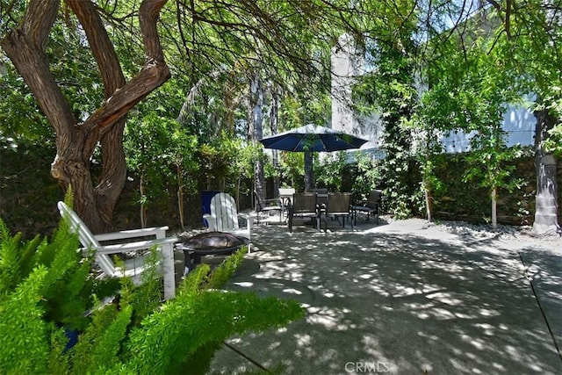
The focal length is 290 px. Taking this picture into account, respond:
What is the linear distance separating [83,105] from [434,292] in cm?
543

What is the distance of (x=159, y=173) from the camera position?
545 cm

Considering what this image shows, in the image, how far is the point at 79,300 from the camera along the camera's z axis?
1194mm

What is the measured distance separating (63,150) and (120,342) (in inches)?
98.4

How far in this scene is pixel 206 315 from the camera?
928mm

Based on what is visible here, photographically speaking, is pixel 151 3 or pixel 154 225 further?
pixel 154 225

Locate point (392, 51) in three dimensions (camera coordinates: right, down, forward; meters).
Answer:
(1.49, -1.83, 3.90)

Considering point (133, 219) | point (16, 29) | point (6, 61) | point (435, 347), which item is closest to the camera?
point (435, 347)

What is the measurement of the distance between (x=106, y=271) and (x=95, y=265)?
0.61 meters

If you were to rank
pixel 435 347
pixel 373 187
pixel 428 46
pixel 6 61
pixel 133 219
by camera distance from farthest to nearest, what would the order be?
pixel 373 187, pixel 133 219, pixel 6 61, pixel 428 46, pixel 435 347

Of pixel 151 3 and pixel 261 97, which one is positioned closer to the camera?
pixel 151 3

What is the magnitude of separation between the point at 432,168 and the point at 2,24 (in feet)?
25.4

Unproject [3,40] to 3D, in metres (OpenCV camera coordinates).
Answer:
(-2.36, -1.25, 2.48)

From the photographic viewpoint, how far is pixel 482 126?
18.6 ft

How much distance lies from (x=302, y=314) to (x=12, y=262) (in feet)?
3.58

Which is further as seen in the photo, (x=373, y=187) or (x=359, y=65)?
(x=373, y=187)

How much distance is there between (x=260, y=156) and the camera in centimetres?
904

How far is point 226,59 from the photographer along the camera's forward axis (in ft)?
15.4

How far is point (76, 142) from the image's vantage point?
8.97 ft

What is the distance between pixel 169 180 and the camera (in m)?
6.17

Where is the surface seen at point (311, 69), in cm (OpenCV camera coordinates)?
(45, -173, 428)

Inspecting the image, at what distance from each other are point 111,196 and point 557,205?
7222 mm

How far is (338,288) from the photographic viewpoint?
3238mm
